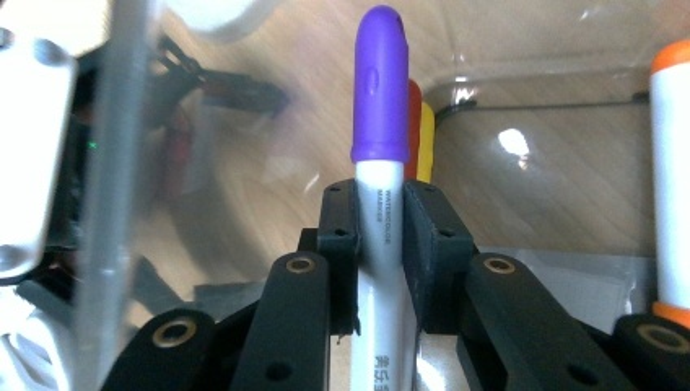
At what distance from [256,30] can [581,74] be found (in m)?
0.166

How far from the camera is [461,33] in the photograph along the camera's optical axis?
162mm

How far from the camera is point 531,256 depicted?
148 mm

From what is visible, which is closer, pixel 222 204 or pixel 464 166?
pixel 464 166

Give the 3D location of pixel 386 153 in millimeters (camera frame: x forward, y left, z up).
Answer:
(98, -12, 11)

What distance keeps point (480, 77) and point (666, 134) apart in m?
0.070

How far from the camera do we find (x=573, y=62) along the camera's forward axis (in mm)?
146

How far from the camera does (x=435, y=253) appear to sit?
2.94 inches

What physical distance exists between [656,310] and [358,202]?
0.112 meters

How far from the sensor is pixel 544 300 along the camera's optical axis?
6.2cm

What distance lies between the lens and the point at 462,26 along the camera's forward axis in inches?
6.38

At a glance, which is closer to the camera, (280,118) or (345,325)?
(345,325)

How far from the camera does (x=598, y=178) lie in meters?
0.141

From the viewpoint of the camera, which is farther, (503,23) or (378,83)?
(503,23)

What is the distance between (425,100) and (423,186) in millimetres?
84

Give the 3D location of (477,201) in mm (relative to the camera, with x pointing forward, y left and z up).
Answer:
(156, -59, -3)

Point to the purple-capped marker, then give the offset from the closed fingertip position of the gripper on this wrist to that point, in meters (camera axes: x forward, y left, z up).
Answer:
[378,147], offset (-0.014, -0.001, 0.020)

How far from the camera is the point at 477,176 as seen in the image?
6.17 inches
